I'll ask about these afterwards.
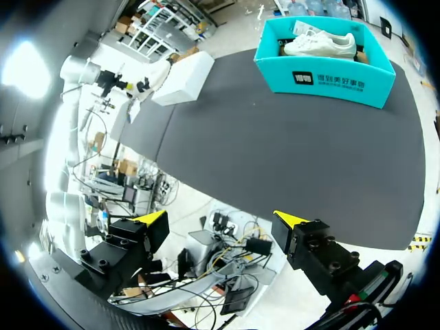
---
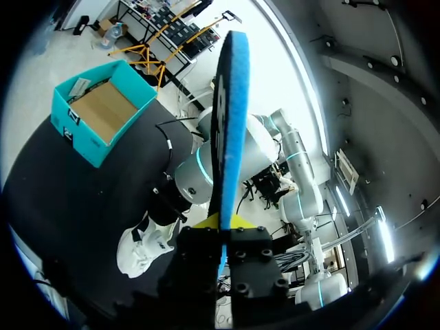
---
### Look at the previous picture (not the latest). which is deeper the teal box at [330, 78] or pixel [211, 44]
pixel [211, 44]

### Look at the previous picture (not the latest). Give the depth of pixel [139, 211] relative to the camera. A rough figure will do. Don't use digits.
one hundred eighty centimetres

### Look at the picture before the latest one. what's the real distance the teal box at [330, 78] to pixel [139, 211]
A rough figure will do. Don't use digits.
two hundred thirty-four centimetres

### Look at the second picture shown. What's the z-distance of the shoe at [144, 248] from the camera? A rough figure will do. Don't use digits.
twenty-nine centimetres

